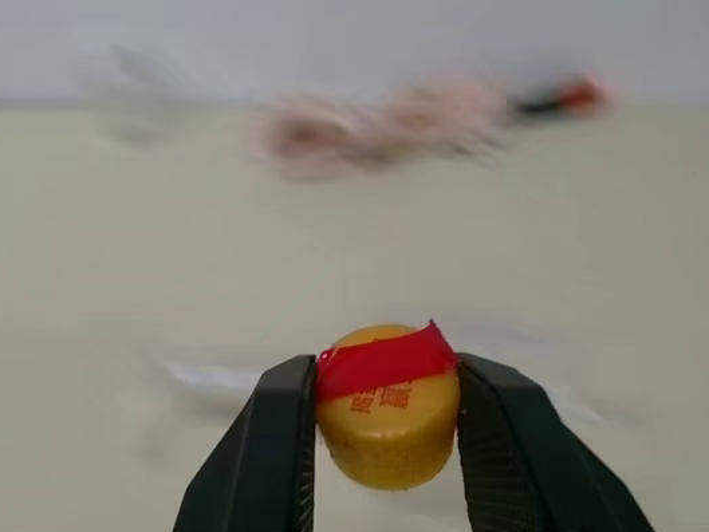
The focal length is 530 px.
the yellow cap depth (cm):
8.4
the yellow cap width estimate (cm):
2.1
